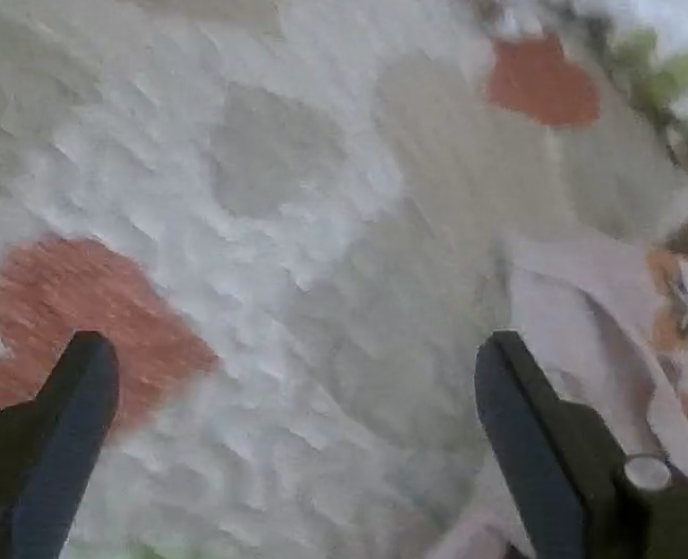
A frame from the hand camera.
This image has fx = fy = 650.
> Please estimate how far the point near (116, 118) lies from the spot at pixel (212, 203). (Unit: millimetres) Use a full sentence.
Measured in 3D, the distance from the point near (116, 118) to the spot at pixel (212, 203) is 54 mm.
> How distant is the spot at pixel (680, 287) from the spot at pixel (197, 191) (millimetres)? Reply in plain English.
Straight-line distance, the spot at pixel (197, 191) to the spot at pixel (680, 287): 290 mm.
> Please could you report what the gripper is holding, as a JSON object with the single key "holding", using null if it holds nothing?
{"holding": null}
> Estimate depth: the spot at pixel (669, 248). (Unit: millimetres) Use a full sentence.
Relative to the camera, the spot at pixel (669, 248) sits at a depth of 376 mm.
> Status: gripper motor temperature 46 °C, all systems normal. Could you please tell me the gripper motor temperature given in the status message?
46 °C
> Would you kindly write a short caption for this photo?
Open gripper above a patterned quilt
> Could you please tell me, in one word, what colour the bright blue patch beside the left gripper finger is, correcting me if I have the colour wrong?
Red
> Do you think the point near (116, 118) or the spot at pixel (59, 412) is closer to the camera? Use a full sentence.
Between the point near (116, 118) and the spot at pixel (59, 412), the one that comes first in depth is the spot at pixel (59, 412).
